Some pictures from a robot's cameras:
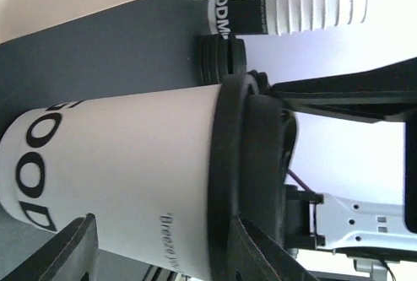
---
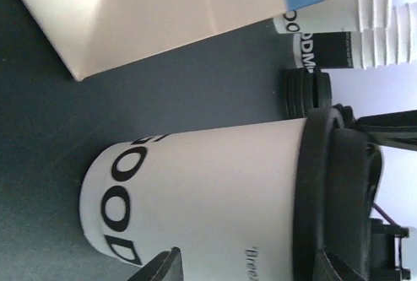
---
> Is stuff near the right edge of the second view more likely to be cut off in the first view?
no
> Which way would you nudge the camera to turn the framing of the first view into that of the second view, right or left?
left
